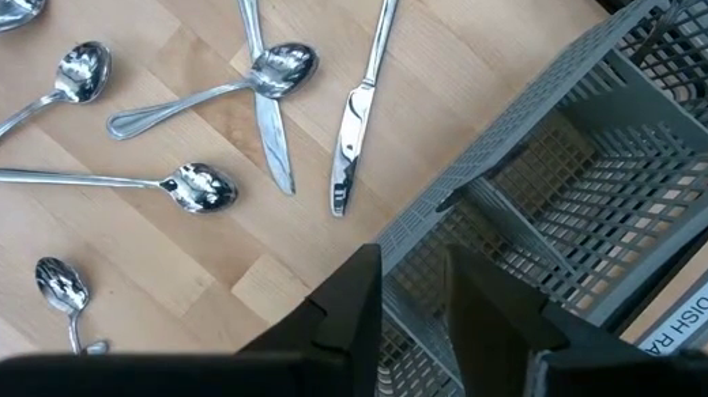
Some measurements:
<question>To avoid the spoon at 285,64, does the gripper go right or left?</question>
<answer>Right.</answer>
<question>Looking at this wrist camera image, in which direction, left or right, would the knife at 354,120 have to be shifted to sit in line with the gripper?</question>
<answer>Right.</answer>
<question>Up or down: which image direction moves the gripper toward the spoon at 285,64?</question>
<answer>Up.</answer>
